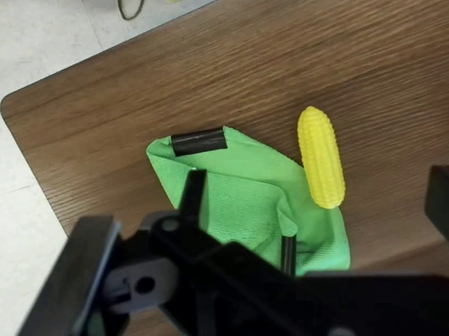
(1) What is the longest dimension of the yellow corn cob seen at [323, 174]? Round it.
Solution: It's 9 cm long.
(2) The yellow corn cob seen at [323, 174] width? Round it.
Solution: 3 cm wide.
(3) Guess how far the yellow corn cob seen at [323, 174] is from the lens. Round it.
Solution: The camera is 35 cm from the yellow corn cob seen at [323, 174].
